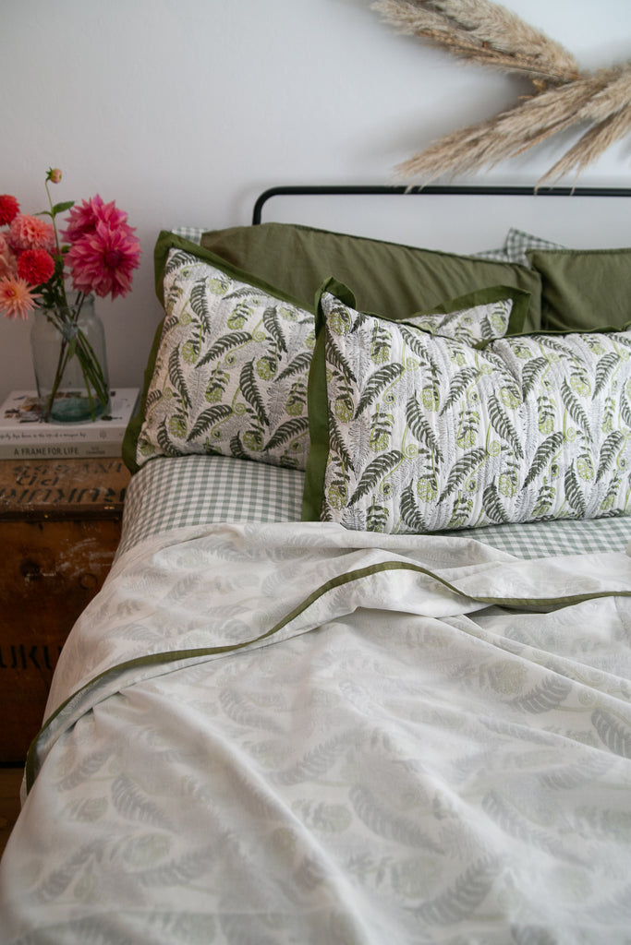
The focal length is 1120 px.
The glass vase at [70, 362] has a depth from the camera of 6.4 feet.
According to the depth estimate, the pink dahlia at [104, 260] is 6.0 feet from the camera.
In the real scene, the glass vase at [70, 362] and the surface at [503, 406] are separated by 2.6 feet, point to point.
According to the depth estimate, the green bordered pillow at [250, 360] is 5.6 feet from the camera.
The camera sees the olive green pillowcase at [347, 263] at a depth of 6.2 feet.
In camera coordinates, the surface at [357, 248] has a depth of 6.3 feet.
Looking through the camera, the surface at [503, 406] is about 5.2 feet away.
